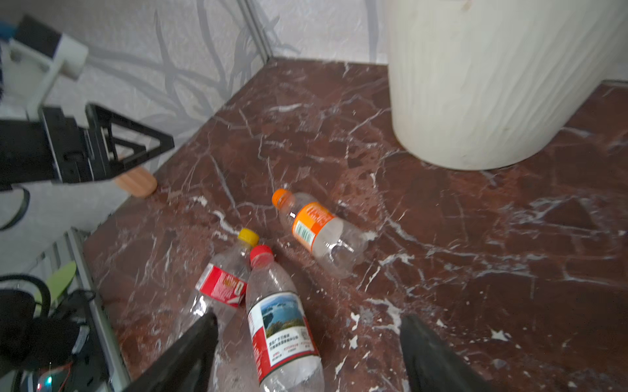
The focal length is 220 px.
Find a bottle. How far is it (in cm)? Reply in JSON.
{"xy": [286, 355], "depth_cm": 19.9}
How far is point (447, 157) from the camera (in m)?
0.306
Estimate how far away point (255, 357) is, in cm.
21.5
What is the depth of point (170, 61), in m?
0.586
